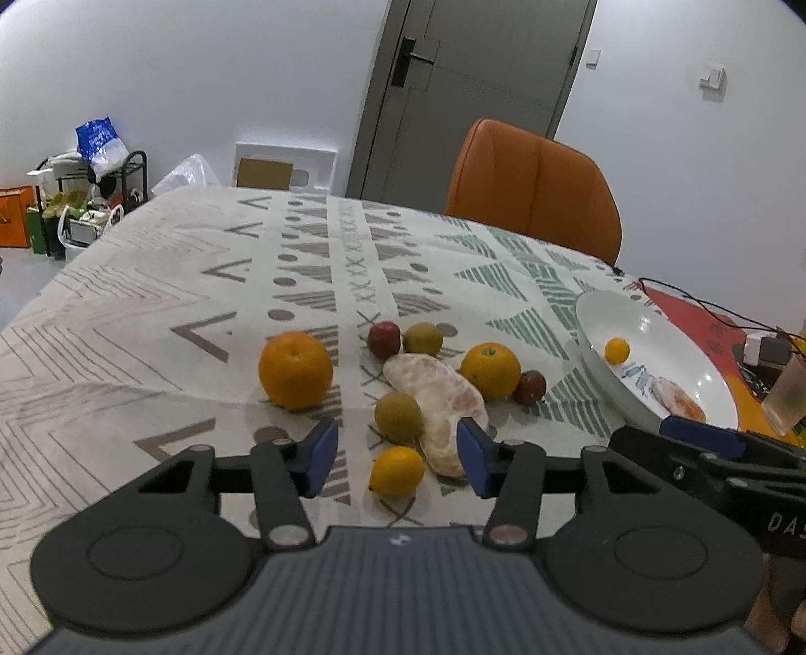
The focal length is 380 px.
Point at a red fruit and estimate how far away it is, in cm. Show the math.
Location: (384, 335)
Edge pixels: (383, 321), (383, 359)
Size in the image = 359 − 321 = 38 px
Actual size ≈ 2.5 cm
Depth = focal length × actual size / size in the image = 380 × 2.5 / 38 = 25.0 cm
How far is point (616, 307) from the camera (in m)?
0.354
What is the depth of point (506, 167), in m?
0.703
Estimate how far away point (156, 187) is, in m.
1.237
